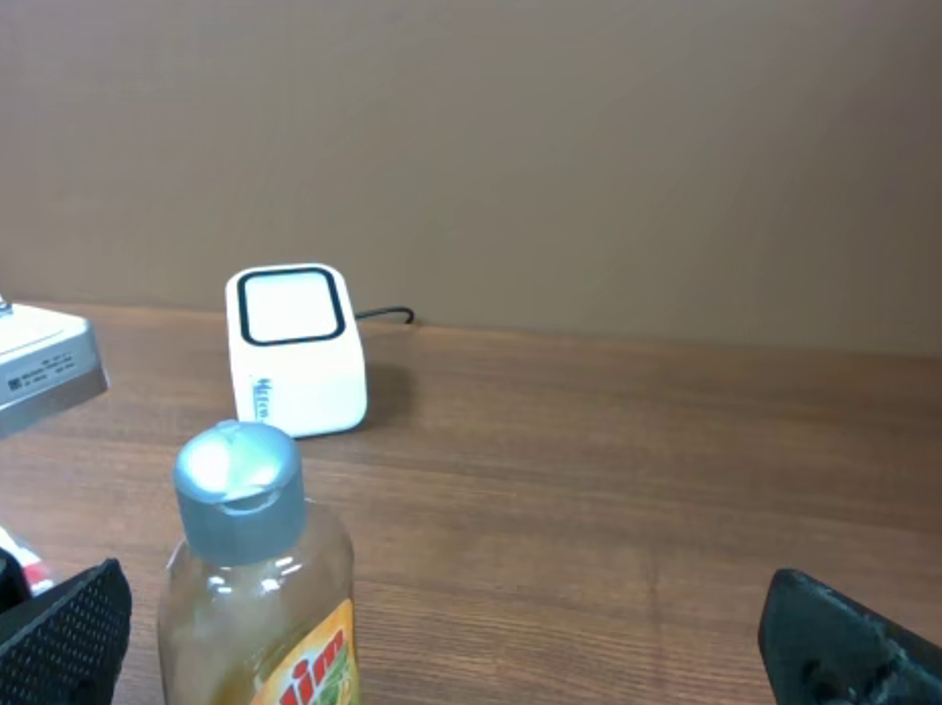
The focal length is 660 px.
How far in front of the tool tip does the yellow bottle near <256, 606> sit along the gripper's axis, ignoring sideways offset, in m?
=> 0.050 m
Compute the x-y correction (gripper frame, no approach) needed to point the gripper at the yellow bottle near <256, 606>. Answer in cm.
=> left: 4.7 cm / down: 5.2 cm
